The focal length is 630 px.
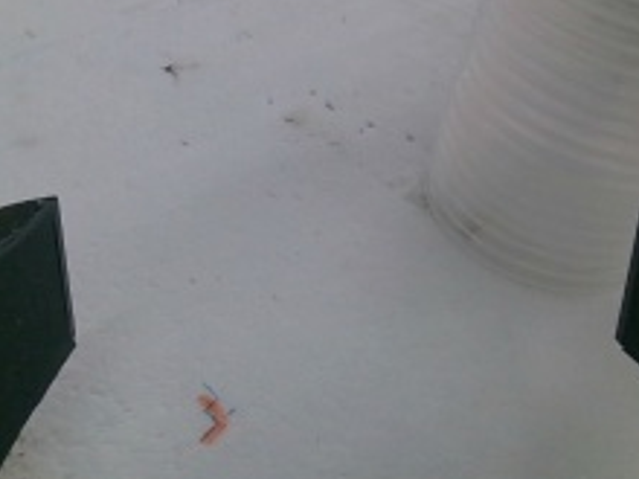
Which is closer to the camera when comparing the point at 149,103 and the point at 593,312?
the point at 593,312

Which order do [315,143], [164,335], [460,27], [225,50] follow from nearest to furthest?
[164,335] → [315,143] → [225,50] → [460,27]

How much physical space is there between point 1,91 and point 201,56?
0.074m

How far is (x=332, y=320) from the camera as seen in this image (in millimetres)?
155

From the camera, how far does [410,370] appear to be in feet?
0.486

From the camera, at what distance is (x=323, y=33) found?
270 millimetres

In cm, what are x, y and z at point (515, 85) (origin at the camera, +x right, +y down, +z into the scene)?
(4.5, -3.6, 14.8)

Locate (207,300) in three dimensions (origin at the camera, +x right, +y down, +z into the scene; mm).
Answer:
(-28, 15, 153)

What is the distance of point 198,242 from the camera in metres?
0.166

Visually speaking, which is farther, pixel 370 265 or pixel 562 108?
pixel 370 265

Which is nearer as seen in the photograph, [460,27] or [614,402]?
[614,402]

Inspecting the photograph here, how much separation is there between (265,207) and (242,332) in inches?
1.74

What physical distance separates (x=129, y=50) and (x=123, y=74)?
18mm

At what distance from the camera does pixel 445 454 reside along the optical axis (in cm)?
13.4

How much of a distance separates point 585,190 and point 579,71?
0.096 ft

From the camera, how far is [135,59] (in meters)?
0.228

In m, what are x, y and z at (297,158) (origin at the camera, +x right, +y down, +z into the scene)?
(-0.007, -0.026, 0.199)

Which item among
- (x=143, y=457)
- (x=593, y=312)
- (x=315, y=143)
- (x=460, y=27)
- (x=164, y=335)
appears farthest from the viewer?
(x=460, y=27)

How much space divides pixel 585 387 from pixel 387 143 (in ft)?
0.326

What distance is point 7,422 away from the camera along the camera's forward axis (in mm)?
80

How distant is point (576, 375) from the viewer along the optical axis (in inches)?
5.97

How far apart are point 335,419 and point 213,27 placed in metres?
0.183

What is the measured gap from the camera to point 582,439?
13.8 cm
